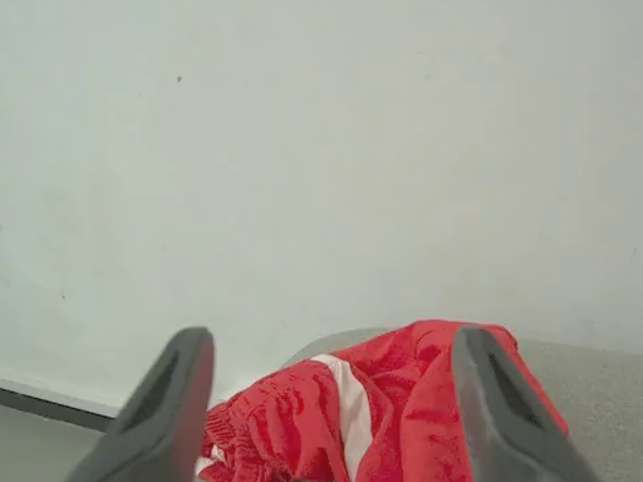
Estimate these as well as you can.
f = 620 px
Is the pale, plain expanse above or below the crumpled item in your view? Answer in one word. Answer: Above
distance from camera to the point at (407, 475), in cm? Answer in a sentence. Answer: That's 29.1 centimeters.
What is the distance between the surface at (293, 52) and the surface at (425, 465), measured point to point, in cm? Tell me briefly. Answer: roughly 46.4 centimeters
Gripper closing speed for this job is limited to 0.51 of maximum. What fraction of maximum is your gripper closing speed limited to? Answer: 0.51 of maximum
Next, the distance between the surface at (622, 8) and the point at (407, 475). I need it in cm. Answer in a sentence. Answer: The distance is about 41.6 centimeters.
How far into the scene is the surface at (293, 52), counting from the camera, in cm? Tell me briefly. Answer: 64.0 centimeters, roughly.
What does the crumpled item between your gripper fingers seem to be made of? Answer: It seems to be made of soft fabric.
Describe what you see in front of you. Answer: A crumpled red cloth item with a white stripe lies between my two dark gripper fingers, on a grey surface by a plain pale wall.
